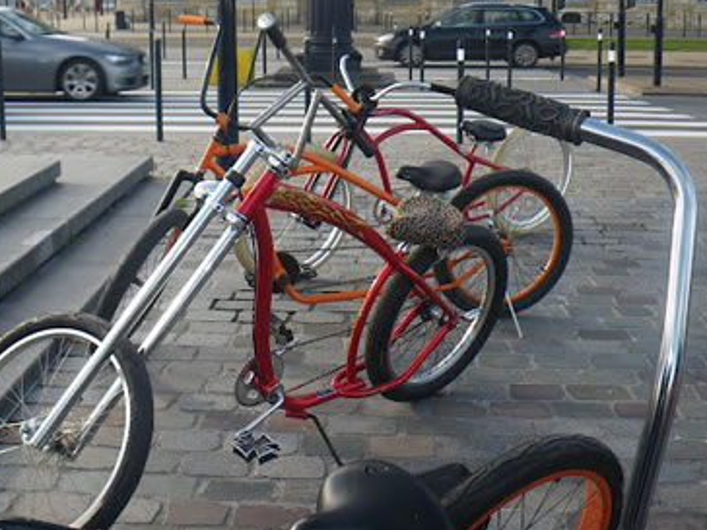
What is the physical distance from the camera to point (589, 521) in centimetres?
274

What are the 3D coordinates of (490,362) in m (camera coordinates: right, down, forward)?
(0.57, 0.40, 5.05)

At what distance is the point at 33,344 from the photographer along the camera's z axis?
3.43 meters

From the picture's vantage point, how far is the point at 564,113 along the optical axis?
2551mm

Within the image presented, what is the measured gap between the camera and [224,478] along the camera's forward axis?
3822 mm

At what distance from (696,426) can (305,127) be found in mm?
1954

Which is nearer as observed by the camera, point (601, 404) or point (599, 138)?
point (599, 138)

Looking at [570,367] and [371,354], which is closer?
[371,354]

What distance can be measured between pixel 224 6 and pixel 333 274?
152 inches

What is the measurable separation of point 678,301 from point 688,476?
1715 mm

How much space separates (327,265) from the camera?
6356 millimetres

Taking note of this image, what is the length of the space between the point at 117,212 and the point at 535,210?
3.27 m

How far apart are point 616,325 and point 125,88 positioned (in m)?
12.0

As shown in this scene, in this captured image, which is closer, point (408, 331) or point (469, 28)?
point (408, 331)

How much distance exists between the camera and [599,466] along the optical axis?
260 cm

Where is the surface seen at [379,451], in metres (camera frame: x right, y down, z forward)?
(0.09, 0.63, 4.07)

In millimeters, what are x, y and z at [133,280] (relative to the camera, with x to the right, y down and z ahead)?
(-776, 55, 4156)

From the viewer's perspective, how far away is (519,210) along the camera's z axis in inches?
224

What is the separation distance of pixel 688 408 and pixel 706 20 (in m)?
56.5

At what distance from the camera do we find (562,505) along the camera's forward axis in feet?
8.65

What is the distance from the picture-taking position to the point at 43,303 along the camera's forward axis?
560cm

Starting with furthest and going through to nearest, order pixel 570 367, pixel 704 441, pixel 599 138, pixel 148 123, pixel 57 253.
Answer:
pixel 148 123 → pixel 57 253 → pixel 570 367 → pixel 704 441 → pixel 599 138

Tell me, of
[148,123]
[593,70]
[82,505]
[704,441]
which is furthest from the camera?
[593,70]
